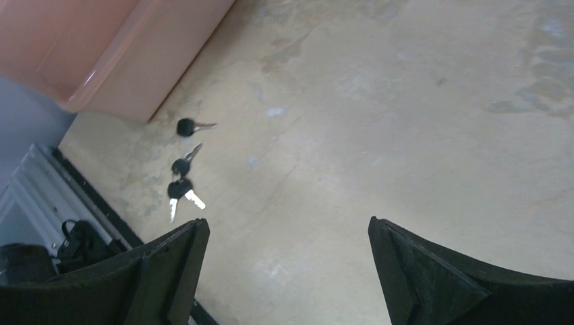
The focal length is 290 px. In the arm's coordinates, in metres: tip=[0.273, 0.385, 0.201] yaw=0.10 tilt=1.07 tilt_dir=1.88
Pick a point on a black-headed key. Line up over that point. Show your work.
Black-headed key: at (180, 187)
Where the gripper would land: (349, 225)
Gap right in the image ≈ -0.222 m
Gap up in the image ≈ 0.050 m
Image right, in the arm's axes = (cos(yaw), sin(yaw)) = (cos(0.10), sin(0.10)) = (0.995, 0.100)
Image up, in the arm's axes = (-sin(yaw), cos(yaw)) = (-0.100, 0.995)
Move = gap right × image right + gap up × image up = -0.222 × (0.995, 0.100) + 0.050 × (-0.100, 0.995) = (-0.226, 0.028) m
Target = tip + move = (0.273, 0.385) + (-0.226, 0.028) = (0.047, 0.413) m
Distance to move = √((-0.226)² + 0.028²) = 0.228 m
Already lined up (within 0.02 m)? 0.228 ≥ 0.02, so no
